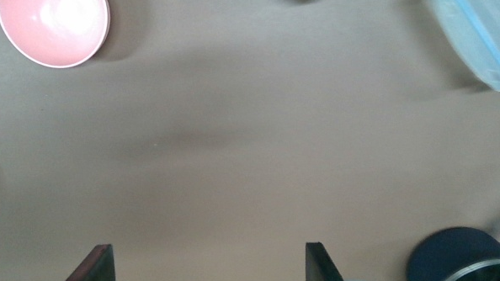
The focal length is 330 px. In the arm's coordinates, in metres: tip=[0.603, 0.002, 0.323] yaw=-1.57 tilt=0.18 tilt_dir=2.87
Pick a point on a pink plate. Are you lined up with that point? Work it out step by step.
Pink plate: pixel (51, 5)
Where the gripper would land: (233, 106)
Error right in the picture ~ -0.241 m
Error up in the picture ~ 0.142 m
Picture right, in the arm's axes = (cos(yaw), sin(yaw)) = (cos(-1.57), sin(-1.57)) = (0.001, -1.000)
Picture up, in the arm's axes = (-sin(yaw), cos(yaw)) = (1.000, 0.001)
Move = error right * picture right + error up * picture up = -0.241 * (0.001, -1.000) + 0.142 * (1.000, 0.001) = (0.142, 0.241) m
Target = tip + move = (0.603, 0.002) + (0.142, 0.241) = (0.745, 0.243) m
Length of the move = sqrt(0.142**2 + 0.241**2) = 0.280 m
Lined up (within 0.02 m)? 0.280 >= 0.02, so no
